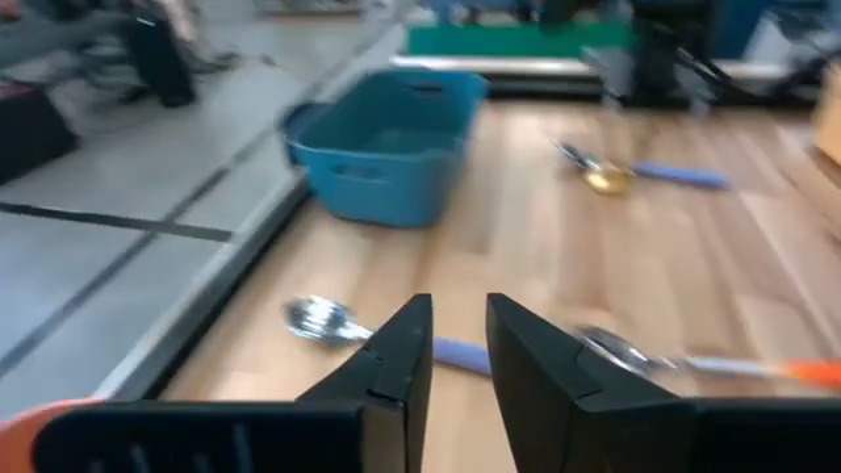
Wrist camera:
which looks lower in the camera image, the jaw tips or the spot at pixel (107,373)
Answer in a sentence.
In the camera image, the spot at pixel (107,373) appears lower than the jaw tips.
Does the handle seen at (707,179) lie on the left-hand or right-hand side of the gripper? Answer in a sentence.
Compared with the jaws, the handle seen at (707,179) is off to the right.
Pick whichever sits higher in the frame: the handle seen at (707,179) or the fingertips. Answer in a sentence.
In the frame, the handle seen at (707,179) appears higher than the fingertips.
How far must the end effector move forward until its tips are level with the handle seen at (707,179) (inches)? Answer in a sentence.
Looking down the gripper's axis, the fingertips are behind the handle seen at (707,179) by 12.3 inches.
